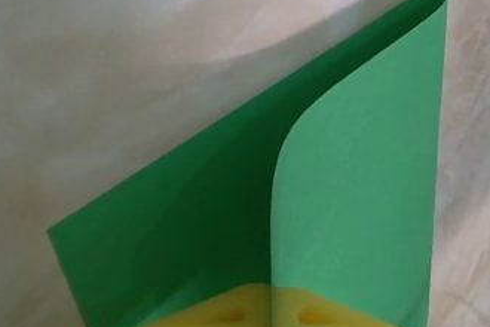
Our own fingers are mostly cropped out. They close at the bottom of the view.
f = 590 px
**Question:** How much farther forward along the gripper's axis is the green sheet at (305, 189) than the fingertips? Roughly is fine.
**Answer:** 1 inch or so.

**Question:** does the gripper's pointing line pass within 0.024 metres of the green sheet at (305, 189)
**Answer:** Yes.

